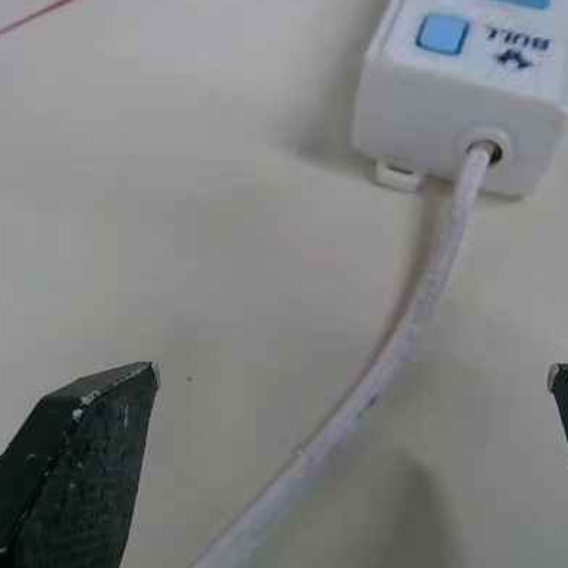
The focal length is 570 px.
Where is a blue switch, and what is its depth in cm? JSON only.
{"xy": [443, 32], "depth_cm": 14.4}
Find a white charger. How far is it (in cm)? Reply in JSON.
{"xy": [466, 68], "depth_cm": 13.8}
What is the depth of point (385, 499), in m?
0.111
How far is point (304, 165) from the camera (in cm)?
16.2
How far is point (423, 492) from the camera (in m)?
0.112
